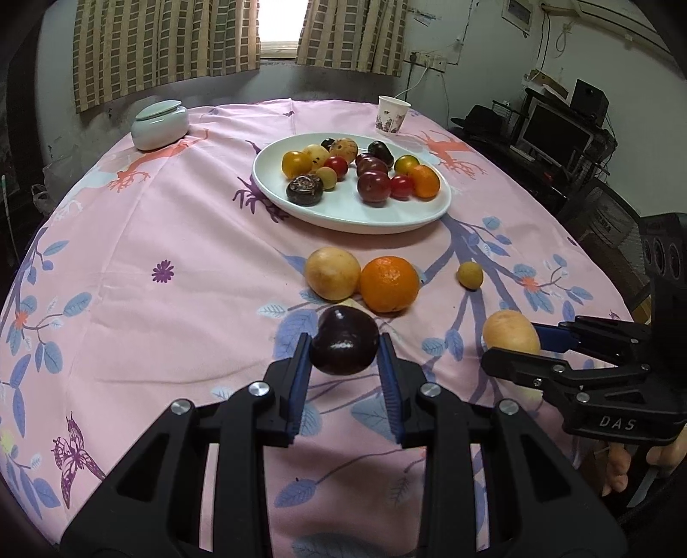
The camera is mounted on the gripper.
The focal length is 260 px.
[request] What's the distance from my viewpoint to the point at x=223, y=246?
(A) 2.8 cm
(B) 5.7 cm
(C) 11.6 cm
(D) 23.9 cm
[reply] (D) 23.9 cm
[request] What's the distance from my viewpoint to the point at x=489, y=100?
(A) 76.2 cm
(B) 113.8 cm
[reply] (B) 113.8 cm
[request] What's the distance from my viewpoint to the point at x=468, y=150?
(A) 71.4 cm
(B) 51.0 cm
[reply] (B) 51.0 cm
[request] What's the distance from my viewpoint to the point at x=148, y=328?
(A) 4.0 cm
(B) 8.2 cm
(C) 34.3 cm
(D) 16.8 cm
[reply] (D) 16.8 cm
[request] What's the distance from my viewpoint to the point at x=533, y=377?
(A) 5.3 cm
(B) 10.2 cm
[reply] (B) 10.2 cm
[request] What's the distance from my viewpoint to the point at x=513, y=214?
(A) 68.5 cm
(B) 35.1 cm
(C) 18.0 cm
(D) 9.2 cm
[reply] (B) 35.1 cm
